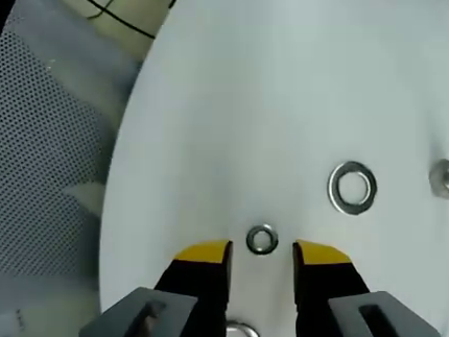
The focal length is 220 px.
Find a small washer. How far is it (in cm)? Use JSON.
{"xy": [261, 241], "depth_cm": 12.3}
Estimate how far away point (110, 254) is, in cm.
11.9
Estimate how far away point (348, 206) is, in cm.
12.7
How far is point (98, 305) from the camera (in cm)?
11.0
